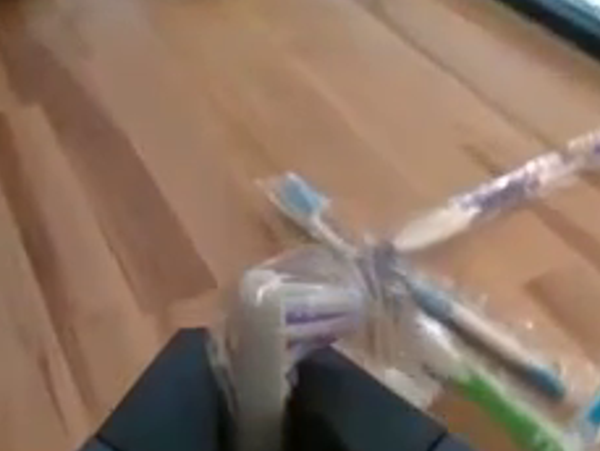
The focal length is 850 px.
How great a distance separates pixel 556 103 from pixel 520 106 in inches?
0.92

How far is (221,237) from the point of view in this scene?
0.474 meters

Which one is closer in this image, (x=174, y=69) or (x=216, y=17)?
(x=174, y=69)

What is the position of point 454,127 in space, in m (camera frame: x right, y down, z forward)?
(0.095, -0.063, 0.558)

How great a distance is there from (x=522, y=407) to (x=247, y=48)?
1.196 ft

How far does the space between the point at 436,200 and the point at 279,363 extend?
0.418 metres

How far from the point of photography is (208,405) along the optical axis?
81 millimetres

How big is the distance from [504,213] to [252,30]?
0.882ft

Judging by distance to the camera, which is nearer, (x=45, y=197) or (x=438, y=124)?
(x=45, y=197)

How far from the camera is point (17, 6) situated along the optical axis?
69.8 centimetres

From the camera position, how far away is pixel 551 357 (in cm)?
40.5

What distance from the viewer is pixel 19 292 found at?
436 mm

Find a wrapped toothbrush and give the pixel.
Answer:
(263, 323)

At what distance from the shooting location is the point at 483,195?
19.05 inches

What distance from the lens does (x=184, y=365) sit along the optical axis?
9.0cm

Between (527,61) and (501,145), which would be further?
(527,61)

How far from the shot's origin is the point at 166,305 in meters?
0.432

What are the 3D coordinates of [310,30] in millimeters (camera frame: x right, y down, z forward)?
(6, -151, 660)
